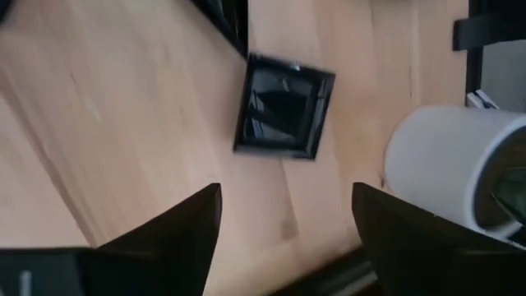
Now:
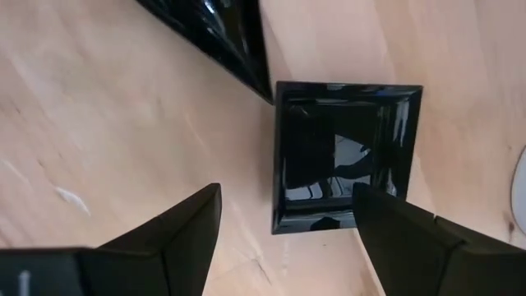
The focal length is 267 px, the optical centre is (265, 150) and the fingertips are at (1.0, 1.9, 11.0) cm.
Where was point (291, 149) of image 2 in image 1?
[251, 105]
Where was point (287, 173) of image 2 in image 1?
[247, 119]
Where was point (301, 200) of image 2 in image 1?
[252, 137]
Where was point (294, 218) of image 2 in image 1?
[246, 147]
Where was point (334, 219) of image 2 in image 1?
[272, 152]
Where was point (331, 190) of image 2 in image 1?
[271, 134]
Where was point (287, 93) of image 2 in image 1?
[254, 61]
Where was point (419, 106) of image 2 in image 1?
[332, 85]
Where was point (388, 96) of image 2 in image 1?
[316, 76]
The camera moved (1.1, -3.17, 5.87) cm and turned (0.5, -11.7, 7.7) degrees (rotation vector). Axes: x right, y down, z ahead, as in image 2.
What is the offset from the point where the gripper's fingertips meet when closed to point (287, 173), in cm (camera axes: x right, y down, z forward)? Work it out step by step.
Same point in image 1: (247, 119)
Lens distortion: small
Without the rotation = (247, 119) rotated by (-0.5, 11.7, -7.7) degrees = (298, 120)
Parallax in y = 120 - 173 = -53 px
Pixels from centre = 120 - 150 = -30 px
Depth = (focal length * move down - pixels from centre * move ahead) / parallax = (267 * (-3.17) - (-30) * 5.87) / (-53) = (-846.39 - (-176.1)) / (-53) = -670.29 / (-53) = 12.6 cm
Right of the camera = (x - centre x) * depth / focal length = (287 - 265) * 12.6 / 267 = 1.0 cm
Down from the camera = (y - centre y) * depth / focal length = (173 - 150) * 12.6 / 267 = 1.1 cm
Offset = (right, down, depth) - fingertips = (1.0, 1.1, 12.6) - (1.0, 1.9, 11.0) = (0.0, -0.8, 1.6) cm
Is that point where the fingertips would close? no
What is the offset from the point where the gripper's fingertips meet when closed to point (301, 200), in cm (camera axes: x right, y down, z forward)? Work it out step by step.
Same point in image 1: (252, 137)
Lens distortion: small
Without the rotation = (252, 137) rotated by (-0.5, 11.7, -7.7) degrees = (305, 137)
Parallax in y = 137 - 200 = -63 px
Pixels from centre = 137 - 150 = -13 px
Depth = (focal length * move down - pixels from centre * move ahead) / parallax = (267 * (-3.17) - (-13) * 5.87) / (-63) = (-846.39 - (-76.31)) / (-63) = -770.08 / (-63) = 12.2 cm
Right of the camera = (x - centre x) * depth / focal length = (301 - 265) * 12.2 / 267 = 1.6 cm
Down from the camera = (y - centre y) * depth / focal length = (200 - 150) * 12.2 / 267 = 2.3 cm
Offset = (right, down, depth) - fingertips = (1.6, 2.3, 12.2) - (1.0, 1.9, 11.0) = (0.6, 0.4, 1.2) cm
Is that point where the fingertips would close? maybe
